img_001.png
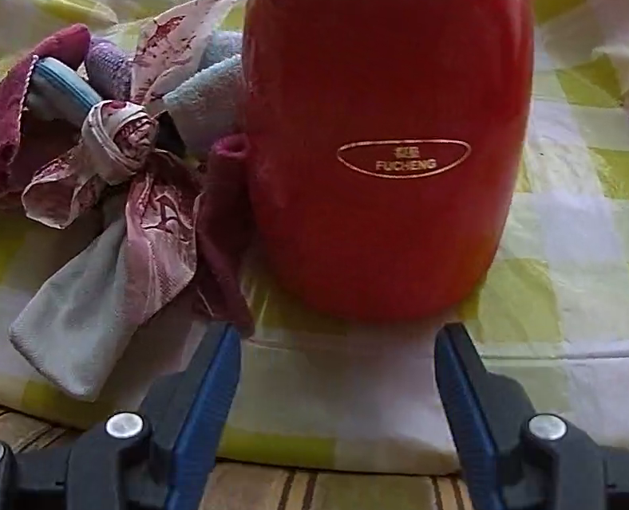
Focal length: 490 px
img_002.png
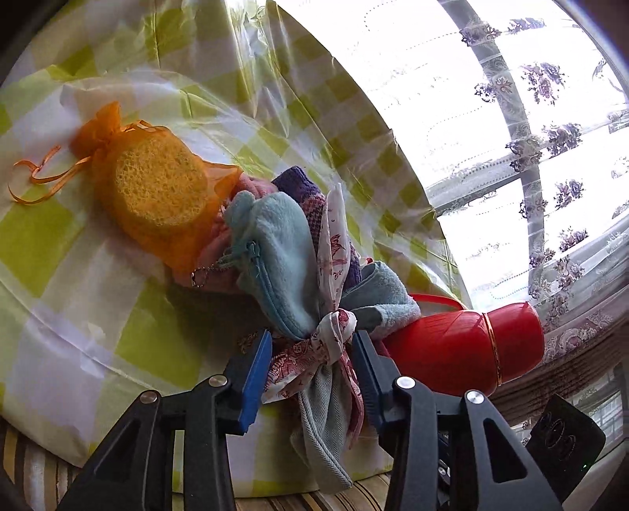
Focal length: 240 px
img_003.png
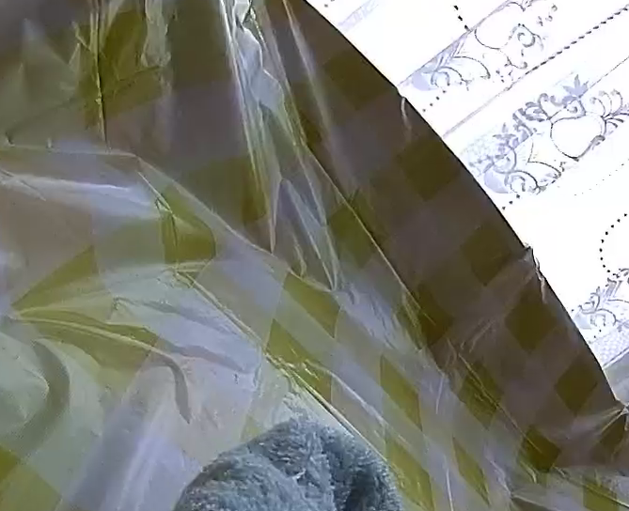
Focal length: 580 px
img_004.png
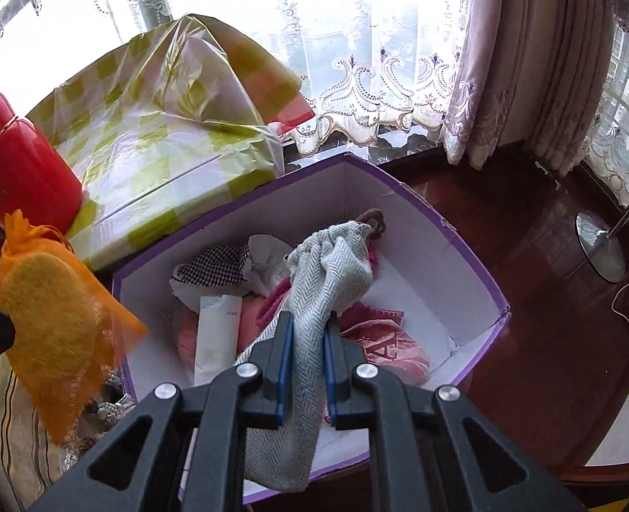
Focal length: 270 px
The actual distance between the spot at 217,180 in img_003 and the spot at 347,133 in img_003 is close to 21.3 cm.
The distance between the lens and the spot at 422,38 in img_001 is 13.9 cm.
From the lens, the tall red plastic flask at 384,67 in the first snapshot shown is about 14.5 cm away.
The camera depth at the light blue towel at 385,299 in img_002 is 23.8 cm.
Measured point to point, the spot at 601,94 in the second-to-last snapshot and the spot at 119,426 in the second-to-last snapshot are 64.6 cm apart.
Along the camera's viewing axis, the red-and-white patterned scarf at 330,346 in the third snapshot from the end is 16.0 cm out.
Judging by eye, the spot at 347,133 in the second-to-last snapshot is 55.0 cm from the camera.
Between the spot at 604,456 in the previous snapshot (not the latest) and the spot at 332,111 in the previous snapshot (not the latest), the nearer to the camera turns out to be the spot at 332,111 in the previous snapshot (not the latest).
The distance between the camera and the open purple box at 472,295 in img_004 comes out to 22.0 cm.
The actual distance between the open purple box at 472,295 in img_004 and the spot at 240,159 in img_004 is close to 26.1 cm.
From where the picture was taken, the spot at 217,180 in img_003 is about 37.2 cm away.
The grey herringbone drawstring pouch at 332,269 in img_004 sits 12.2 cm from the camera.
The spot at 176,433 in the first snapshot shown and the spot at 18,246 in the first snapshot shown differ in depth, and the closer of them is the spot at 176,433 in the first snapshot shown.
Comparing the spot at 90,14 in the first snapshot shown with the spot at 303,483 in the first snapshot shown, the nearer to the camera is the spot at 303,483 in the first snapshot shown.
